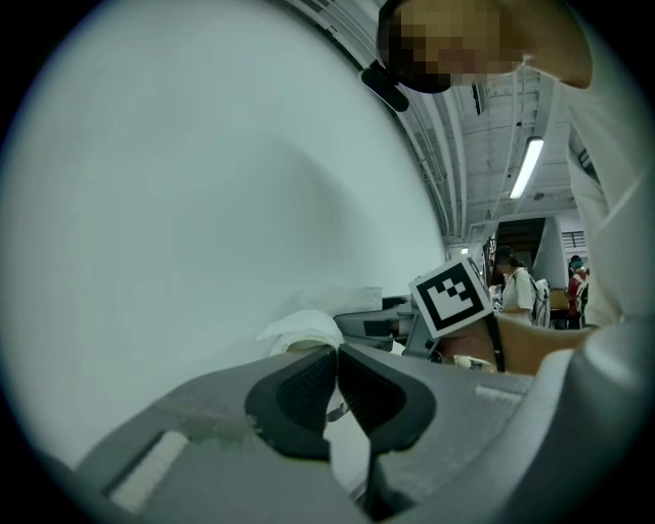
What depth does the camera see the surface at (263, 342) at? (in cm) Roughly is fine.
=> 18 cm
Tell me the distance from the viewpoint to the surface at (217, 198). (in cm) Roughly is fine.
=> 15 cm
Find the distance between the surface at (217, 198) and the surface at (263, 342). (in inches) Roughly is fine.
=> 7 in
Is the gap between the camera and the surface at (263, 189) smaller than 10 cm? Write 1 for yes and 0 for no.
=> 0
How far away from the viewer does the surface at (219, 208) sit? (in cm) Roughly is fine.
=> 15 cm
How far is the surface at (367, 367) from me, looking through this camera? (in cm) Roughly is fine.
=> 7 cm
